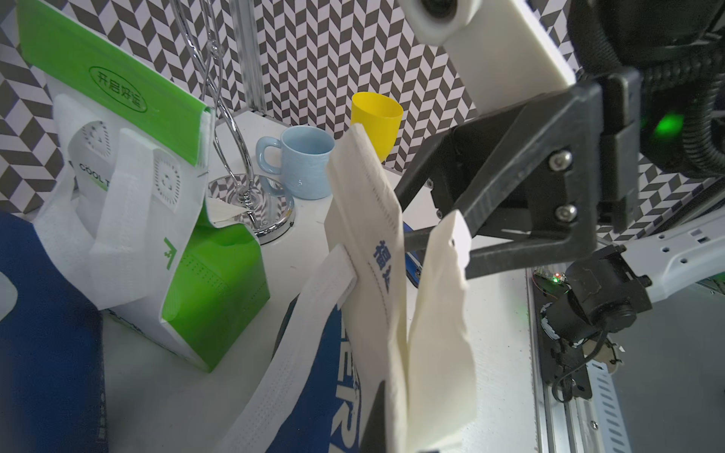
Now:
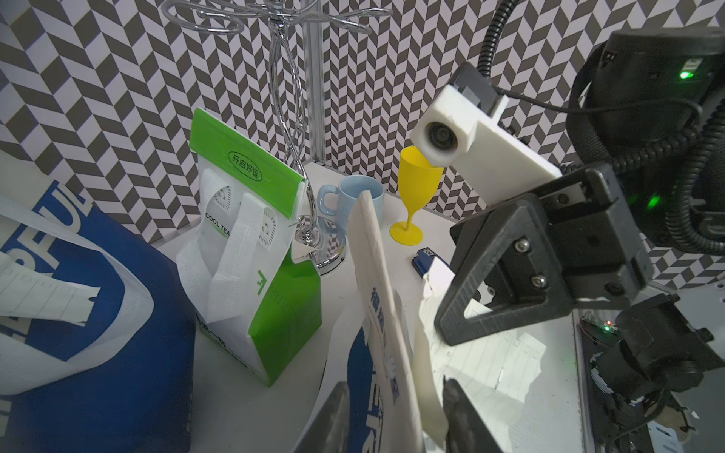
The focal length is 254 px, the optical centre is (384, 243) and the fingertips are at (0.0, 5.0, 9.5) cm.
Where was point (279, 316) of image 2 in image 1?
[208, 293]
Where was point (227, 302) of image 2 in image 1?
[122, 282]
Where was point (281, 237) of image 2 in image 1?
[189, 192]
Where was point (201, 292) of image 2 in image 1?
[86, 270]
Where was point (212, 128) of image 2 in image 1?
[56, 28]
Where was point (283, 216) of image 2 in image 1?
[187, 163]
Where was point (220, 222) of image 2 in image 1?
[102, 176]
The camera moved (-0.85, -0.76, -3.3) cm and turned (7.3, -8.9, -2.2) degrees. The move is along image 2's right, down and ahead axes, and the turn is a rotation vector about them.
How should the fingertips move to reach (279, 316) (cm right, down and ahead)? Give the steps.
Same point in image 1: (208, 293)
Lens distortion: small
With the camera's turn undone = (208, 293) rotated by (-7.3, 8.9, 2.2) degrees = (255, 316)
Shift in x = 255 − 279 = -24 px
Pixels from centre = 255 − 384 = -129 px
Depth = (focal length × move right − pixels from centre × move ahead) / shift = (254 × (-0.85) − (-129) × (-3.3)) / (-24) = (-215.9 − 425.7) / (-24) = -641.6 / (-24) = 26.7 cm
Right of the camera ≈ -11.1 cm
Down from the camera ≈ 7.3 cm
From the fingertips = (right, down, depth) − fingertips = (-11.1, 7.3, 26.7) − (0.0, 5.0, 9.5) = (-11.1, 2.3, 17.2) cm
Between the fingers? no
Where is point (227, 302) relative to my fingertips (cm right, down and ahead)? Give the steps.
Same point in image 1: (122, 282)
Lens distortion: small
With the camera's turn undone = (122, 282) rotated by (-7.3, 8.9, 2.2) degrees = (186, 300)
Shift in x = 186 − 227 = -41 px
Pixels from centre = 186 − 384 = -198 px
Depth = (focal length × move right − pixels from centre × move ahead) / shift = (254 × (-0.85) − (-198) × (-3.3)) / (-41) = (-215.9 − 653.4) / (-41) = -869.3 / (-41) = 21.2 cm
Right of the camera ≈ -13.3 cm
Down from the camera ≈ 4.7 cm
From the fingertips = (right, down, depth) − fingertips = (-13.3, 4.7, 21.2) − (0.0, 5.0, 9.5) = (-13.3, -0.3, 11.7) cm
Between the fingers? no
